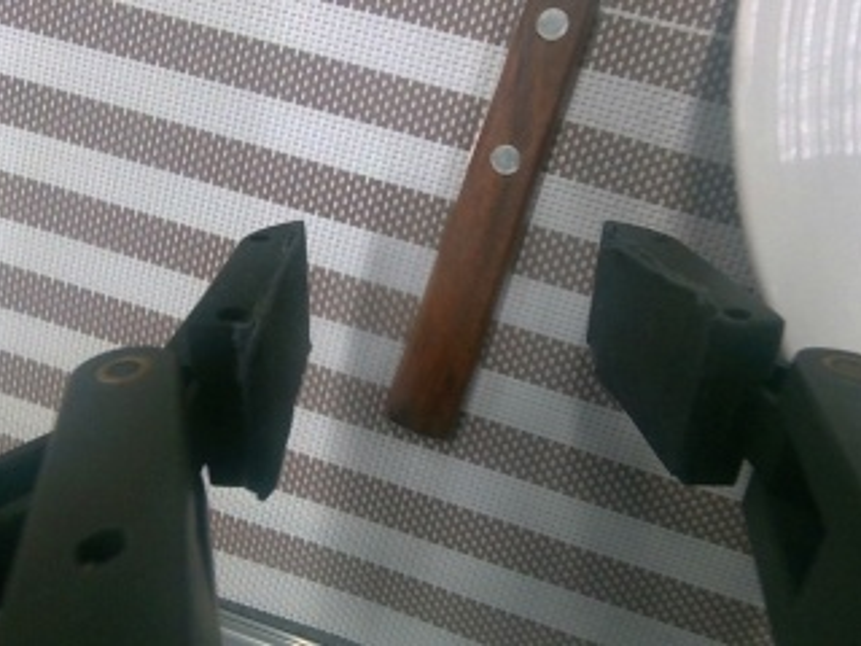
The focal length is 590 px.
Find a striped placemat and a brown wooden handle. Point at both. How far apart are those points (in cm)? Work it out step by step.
Striped placemat: at (146, 127), depth ≈ 13.5 cm
Brown wooden handle: at (482, 232), depth ≈ 11.8 cm
Difference across the image ≈ 8.1 cm
Depth difference = 13.5 - 11.8 = 1.7 cm
Total distance = √(difference across the image² + depth difference²) = √(8.1² + 1.7²) = 8.3 cm
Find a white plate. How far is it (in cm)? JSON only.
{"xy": [859, 71], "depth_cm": 8.7}
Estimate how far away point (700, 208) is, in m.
0.121
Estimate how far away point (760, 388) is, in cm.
8.0
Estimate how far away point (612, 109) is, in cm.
12.0
